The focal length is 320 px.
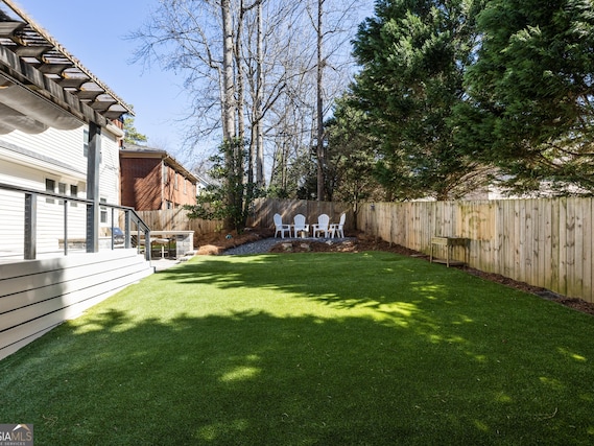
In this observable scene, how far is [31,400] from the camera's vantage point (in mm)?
2294

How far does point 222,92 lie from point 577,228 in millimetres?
13786

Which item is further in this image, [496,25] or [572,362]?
[496,25]

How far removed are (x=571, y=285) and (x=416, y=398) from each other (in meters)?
3.94

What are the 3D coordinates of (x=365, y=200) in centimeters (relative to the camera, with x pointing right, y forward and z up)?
(364, 1701, 122)

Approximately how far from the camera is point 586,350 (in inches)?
116

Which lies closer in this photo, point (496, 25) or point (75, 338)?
point (75, 338)

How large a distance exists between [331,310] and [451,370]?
1812 millimetres

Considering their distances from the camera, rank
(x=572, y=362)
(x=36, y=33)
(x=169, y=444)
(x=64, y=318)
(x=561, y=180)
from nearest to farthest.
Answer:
1. (x=169, y=444)
2. (x=572, y=362)
3. (x=36, y=33)
4. (x=64, y=318)
5. (x=561, y=180)

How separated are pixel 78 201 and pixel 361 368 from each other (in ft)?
14.1

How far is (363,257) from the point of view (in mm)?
8956

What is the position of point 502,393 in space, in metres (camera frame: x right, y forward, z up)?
(1.45, 2.25, -1.20)

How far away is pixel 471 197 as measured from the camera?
14348mm

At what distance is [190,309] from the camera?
4.36 m

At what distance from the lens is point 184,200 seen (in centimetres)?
2341

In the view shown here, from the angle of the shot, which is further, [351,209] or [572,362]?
[351,209]

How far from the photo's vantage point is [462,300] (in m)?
4.65

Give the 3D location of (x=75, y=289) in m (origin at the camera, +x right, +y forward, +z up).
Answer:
(-2.91, 4.28, -0.88)

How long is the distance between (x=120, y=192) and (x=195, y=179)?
1063cm

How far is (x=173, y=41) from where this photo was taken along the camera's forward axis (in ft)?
43.7

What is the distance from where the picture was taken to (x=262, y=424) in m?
1.98

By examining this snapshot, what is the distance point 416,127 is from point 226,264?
722cm

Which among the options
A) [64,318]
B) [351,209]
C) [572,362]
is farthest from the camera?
[351,209]
